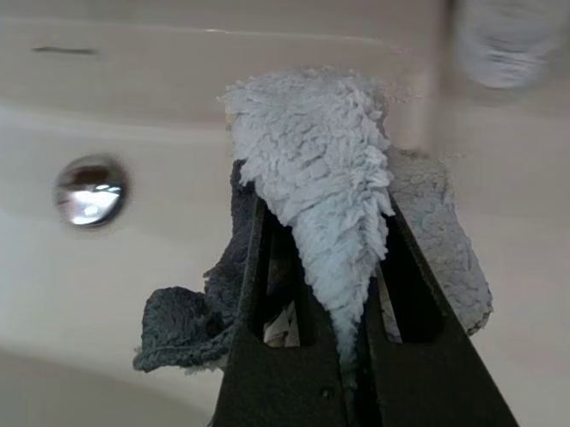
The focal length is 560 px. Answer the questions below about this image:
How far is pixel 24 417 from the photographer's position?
1.453 feet

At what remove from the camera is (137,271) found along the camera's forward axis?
0.51 meters

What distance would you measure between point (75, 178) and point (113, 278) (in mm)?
110

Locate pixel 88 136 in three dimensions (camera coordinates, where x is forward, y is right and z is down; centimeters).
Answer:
(55.6, -19.8, -7.8)

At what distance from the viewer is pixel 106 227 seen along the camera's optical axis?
0.53 meters

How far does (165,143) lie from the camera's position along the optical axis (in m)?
0.53

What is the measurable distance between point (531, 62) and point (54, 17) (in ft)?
1.18

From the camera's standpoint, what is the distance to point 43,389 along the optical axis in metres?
0.49

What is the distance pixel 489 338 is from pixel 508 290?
0.117 feet

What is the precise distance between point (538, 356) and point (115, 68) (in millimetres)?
399

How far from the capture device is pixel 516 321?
0.38 metres

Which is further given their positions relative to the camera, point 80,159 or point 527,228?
point 80,159

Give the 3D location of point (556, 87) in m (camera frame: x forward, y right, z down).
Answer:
(0.402, 0.199, -0.093)

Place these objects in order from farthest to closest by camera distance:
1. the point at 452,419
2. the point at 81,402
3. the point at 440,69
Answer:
1. the point at 81,402
2. the point at 440,69
3. the point at 452,419

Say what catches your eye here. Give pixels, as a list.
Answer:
- towel [323, 167]

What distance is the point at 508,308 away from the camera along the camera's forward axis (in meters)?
0.38

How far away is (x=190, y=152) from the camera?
518 mm

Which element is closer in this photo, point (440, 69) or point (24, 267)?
point (440, 69)
